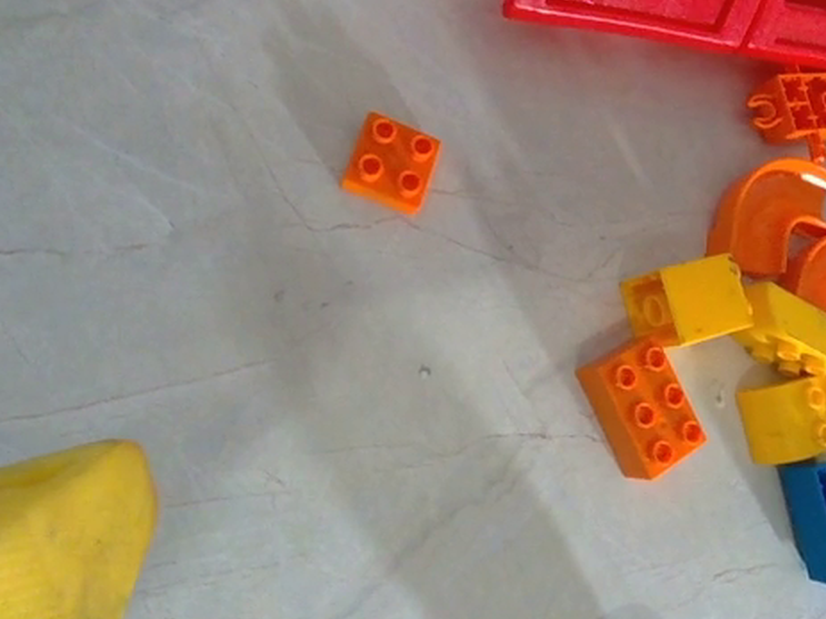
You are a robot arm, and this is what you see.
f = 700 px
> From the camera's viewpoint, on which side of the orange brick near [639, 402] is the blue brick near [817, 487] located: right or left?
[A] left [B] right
[B] right
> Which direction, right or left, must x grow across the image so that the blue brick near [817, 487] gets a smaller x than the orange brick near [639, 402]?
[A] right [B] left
[B] left
